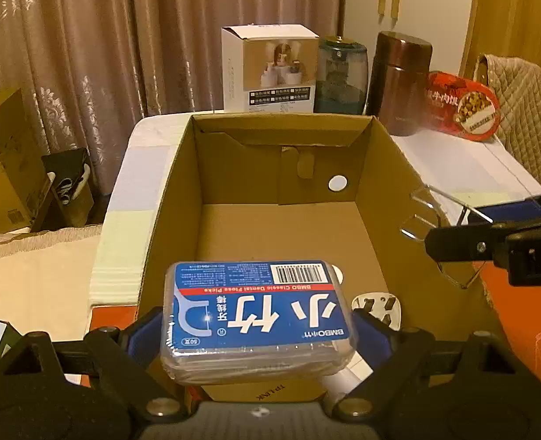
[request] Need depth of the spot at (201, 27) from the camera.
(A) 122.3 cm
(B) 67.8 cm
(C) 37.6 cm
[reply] (A)
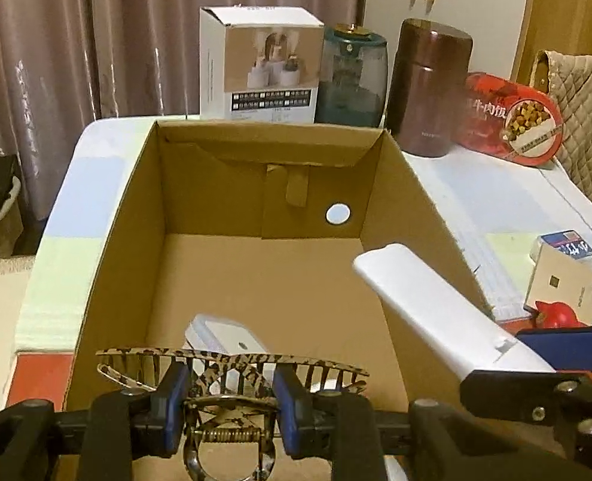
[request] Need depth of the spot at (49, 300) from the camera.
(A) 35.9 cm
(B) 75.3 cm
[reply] (A)
